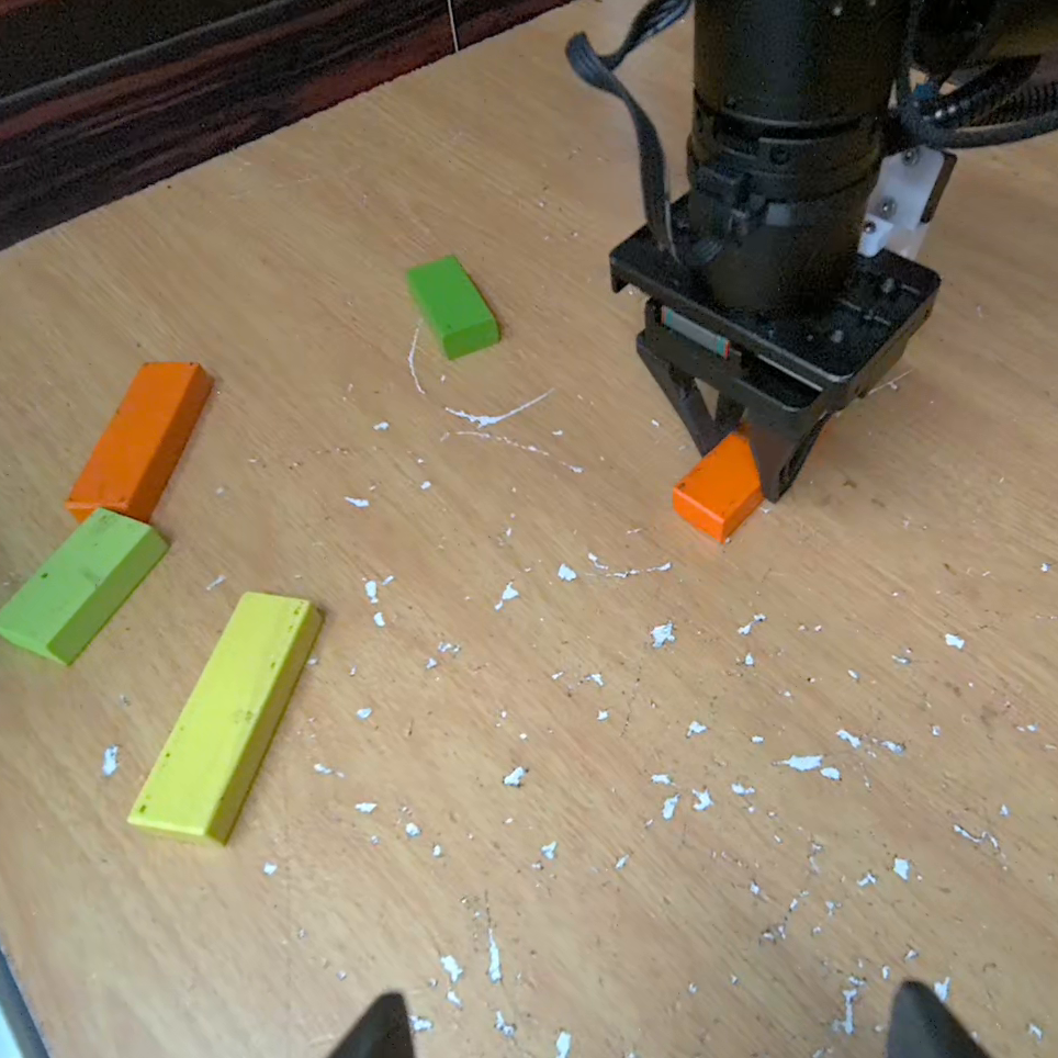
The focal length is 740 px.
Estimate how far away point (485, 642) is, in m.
0.300
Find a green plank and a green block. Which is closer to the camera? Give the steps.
Green plank: pixel (440, 285), depth ≈ 39.9 cm
Green block: pixel (67, 600), depth ≈ 29.7 cm
Comparison: 29.7 < 39.9
Answer: green block
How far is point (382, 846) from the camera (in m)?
0.258
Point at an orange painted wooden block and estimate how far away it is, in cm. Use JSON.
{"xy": [141, 445], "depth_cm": 34.0}
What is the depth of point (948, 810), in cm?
26.2
